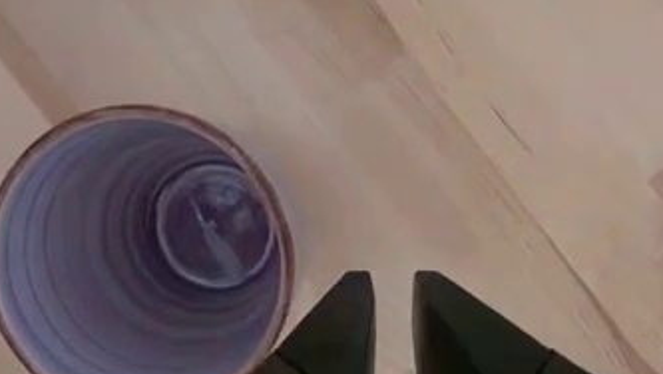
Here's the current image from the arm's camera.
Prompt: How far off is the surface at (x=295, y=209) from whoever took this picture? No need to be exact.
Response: 28 cm or so.

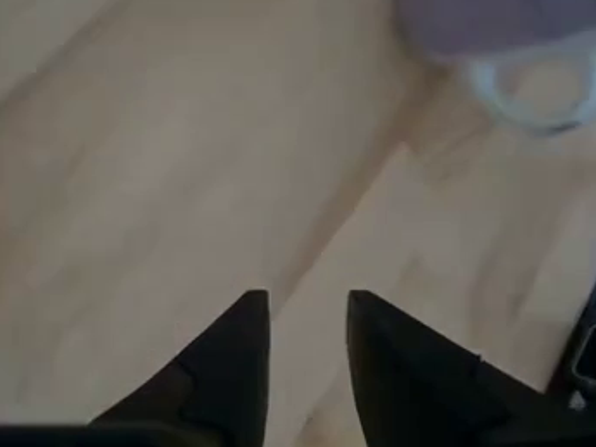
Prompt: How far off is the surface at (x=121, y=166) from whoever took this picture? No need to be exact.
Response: 21 cm or so.

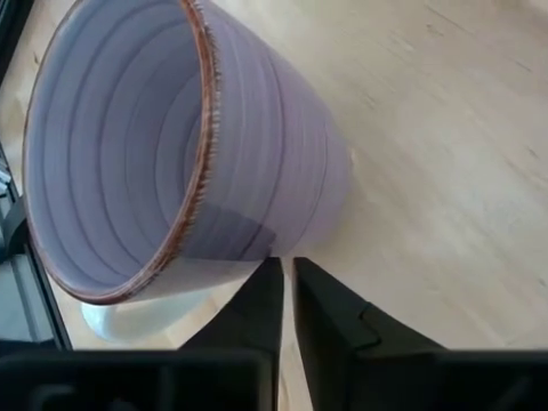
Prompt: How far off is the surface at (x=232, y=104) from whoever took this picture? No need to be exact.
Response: 9 cm or so.

